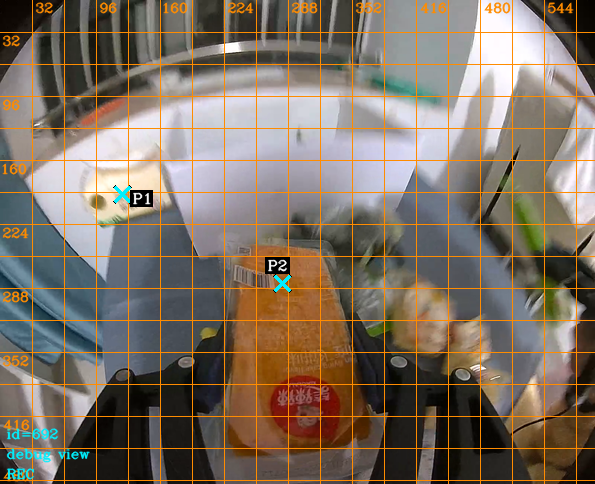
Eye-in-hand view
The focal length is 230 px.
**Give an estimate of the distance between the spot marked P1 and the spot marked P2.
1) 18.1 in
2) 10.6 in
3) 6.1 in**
2

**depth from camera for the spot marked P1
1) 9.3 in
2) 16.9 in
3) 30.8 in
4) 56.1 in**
1

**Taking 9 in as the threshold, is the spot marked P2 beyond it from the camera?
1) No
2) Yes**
1

